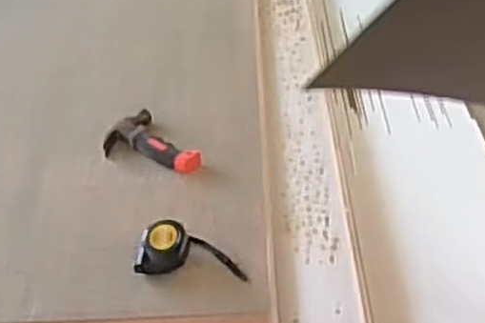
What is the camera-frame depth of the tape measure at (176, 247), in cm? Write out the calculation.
Edge pixels: (133, 268), (246, 274)
Physical size across the line of sight: about 14.3 cm
Apparent size = sqrt((246 - 133)^2 + (274 - 268)^2) = 113 px
Focal length: about 770 px
Distance from the camera = focal length * physical size / apparent size = 770 * 14.3 / 113 = 97.4 cm
